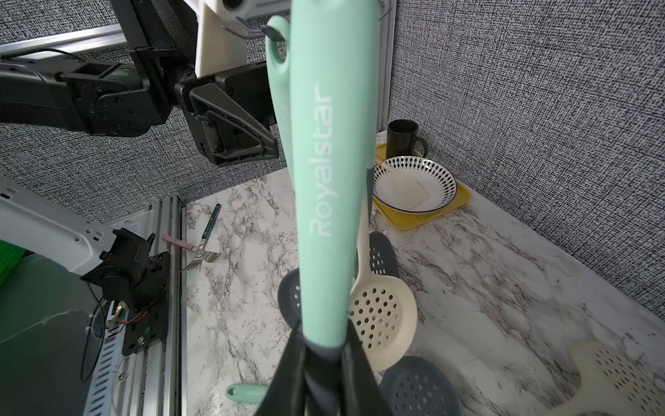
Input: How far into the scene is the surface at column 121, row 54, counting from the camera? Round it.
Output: It's 0.51 m away.
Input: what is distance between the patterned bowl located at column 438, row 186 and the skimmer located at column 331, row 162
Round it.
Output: ~0.62 m
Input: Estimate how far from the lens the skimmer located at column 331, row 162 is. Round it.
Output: Close to 0.05 m.
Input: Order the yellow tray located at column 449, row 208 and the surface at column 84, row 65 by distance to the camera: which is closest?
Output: The surface at column 84, row 65 is nearer the lens.
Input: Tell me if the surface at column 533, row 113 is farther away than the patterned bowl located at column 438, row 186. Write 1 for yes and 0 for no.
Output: 0
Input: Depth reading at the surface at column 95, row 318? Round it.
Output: It's about 0.47 m away.
